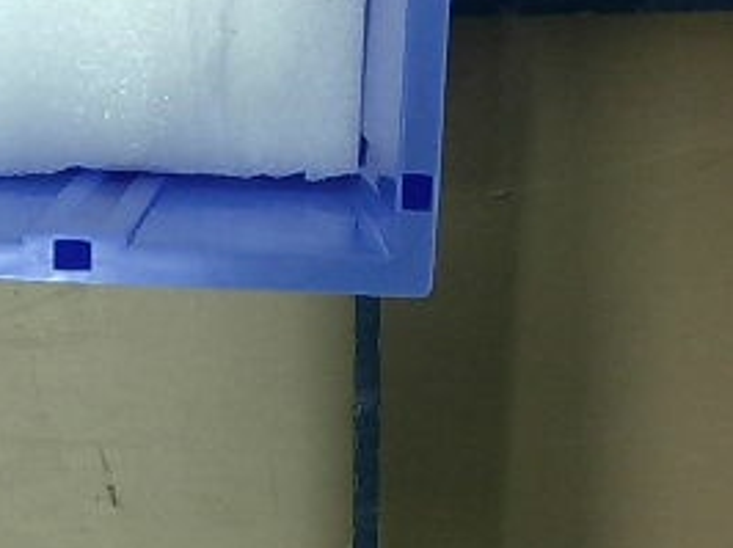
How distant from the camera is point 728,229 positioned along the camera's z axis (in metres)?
0.511

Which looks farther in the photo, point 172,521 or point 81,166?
point 172,521

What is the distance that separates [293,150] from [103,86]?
0.233ft

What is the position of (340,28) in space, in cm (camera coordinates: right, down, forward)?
(-0.9, -8.6, 44.6)

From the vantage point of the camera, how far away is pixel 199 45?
44.3cm

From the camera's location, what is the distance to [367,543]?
1.722ft

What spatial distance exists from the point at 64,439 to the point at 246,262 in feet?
0.622

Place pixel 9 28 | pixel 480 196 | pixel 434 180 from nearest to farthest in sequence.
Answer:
pixel 434 180 → pixel 9 28 → pixel 480 196

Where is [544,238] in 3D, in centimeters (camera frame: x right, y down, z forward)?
(6.9, -1.4, 50.5)

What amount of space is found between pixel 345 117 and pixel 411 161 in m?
0.101

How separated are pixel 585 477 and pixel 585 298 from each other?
0.074 metres

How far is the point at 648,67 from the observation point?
0.495 metres

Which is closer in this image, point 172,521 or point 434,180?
point 434,180

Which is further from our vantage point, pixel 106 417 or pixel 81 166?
pixel 106 417

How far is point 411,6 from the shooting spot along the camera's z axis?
1.163ft

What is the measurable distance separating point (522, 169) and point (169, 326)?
0.493 ft

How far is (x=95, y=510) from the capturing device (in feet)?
1.681

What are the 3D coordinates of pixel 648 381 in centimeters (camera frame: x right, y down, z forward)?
(11.1, 4.3, 52.1)

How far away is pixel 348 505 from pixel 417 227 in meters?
0.196

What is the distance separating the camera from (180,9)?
439mm

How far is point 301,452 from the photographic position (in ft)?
1.688

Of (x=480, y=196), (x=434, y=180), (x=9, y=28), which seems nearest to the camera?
(x=434, y=180)

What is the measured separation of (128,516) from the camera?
1.686 ft
